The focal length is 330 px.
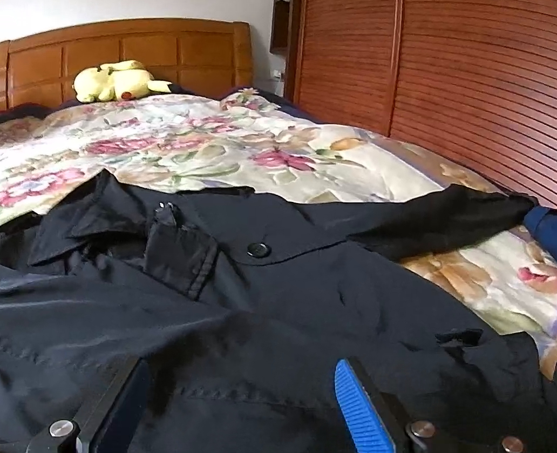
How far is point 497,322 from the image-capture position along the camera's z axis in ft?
0.92

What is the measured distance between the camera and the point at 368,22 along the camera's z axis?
1.04 meters

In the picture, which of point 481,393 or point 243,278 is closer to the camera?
point 481,393

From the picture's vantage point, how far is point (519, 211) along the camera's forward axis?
47.4cm

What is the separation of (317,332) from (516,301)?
0.28 m

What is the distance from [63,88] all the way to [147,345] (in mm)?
1655

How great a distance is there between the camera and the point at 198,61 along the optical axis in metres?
1.59

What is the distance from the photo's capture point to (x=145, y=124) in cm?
108.6

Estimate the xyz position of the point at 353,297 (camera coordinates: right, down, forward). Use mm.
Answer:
(66, 60, 280)

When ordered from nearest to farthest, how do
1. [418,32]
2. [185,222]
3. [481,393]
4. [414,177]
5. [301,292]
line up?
1. [481,393]
2. [301,292]
3. [185,222]
4. [414,177]
5. [418,32]

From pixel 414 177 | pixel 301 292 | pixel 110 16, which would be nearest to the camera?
pixel 301 292

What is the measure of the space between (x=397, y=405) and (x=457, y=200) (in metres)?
0.45

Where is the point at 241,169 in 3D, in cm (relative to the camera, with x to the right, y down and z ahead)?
(-6.4, -10.2, 59.0)

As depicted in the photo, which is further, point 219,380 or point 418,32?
point 418,32

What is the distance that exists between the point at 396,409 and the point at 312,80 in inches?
61.06

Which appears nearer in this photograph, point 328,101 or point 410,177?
point 410,177

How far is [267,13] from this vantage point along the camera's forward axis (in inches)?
67.45

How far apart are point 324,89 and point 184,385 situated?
55.53 inches

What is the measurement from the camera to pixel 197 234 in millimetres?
330

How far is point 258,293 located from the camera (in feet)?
0.91

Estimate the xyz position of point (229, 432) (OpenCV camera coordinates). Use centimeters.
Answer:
(-2.3, 10.2, 14.3)

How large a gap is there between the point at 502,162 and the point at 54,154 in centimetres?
113.8

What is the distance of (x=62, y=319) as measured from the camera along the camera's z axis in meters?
0.19
